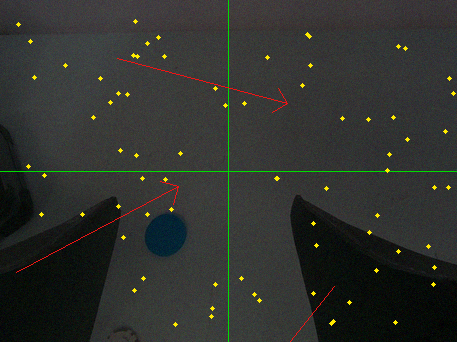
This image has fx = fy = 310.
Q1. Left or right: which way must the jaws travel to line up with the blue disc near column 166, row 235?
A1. Left.

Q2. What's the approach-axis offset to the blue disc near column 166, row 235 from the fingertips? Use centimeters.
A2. Roughly 8.5 centimetres ahead of the tips.

